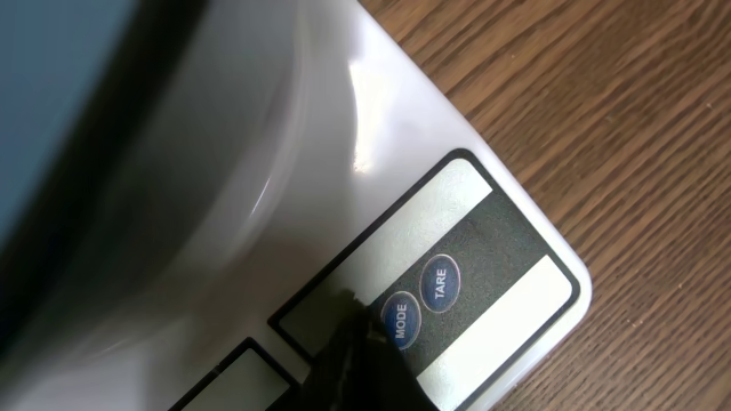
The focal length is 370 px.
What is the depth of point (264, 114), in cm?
9.4
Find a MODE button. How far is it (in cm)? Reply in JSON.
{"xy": [401, 317], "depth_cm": 9.9}
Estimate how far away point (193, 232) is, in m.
0.094
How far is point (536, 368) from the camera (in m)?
0.118
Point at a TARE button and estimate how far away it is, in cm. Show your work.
Location: (441, 281)
Edges: (440, 255), (440, 313)
Apparent size = 313 - 255 = 58 px
Actual size ≈ 1.6 cm
Distance = focal length · actual size / apparent size = 370 · 1.6 / 58 = 10.2 cm
